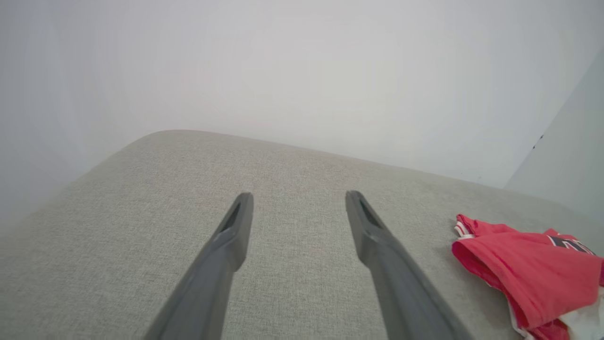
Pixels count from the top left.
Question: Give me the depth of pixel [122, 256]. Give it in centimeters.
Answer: 21.4 cm

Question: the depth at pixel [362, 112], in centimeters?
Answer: 61.9 cm

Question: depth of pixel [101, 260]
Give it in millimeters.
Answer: 208 mm

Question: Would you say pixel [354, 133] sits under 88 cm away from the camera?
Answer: Yes

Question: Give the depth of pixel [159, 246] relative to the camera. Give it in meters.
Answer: 0.229 m

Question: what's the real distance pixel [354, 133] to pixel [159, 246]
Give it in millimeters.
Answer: 534 mm

